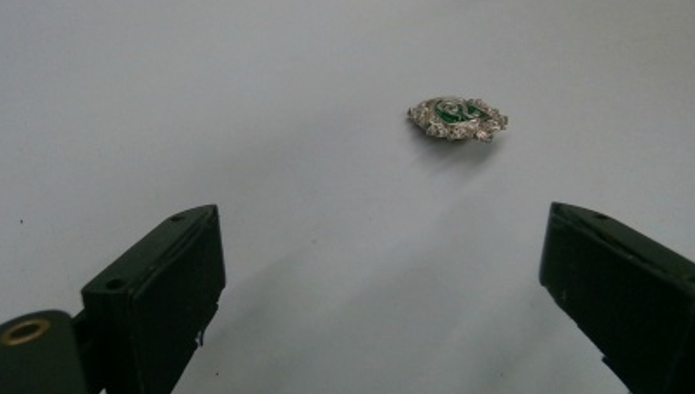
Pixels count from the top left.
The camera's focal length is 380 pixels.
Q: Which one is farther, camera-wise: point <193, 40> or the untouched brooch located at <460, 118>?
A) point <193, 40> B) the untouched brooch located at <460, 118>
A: A
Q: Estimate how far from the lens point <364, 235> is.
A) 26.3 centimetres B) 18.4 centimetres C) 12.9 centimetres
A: C
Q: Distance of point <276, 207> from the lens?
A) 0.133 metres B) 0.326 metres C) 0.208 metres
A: A
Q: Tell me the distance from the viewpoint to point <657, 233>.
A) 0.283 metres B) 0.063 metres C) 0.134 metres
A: C
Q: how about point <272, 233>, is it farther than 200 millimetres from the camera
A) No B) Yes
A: A
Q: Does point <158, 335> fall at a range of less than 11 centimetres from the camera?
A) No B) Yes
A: B
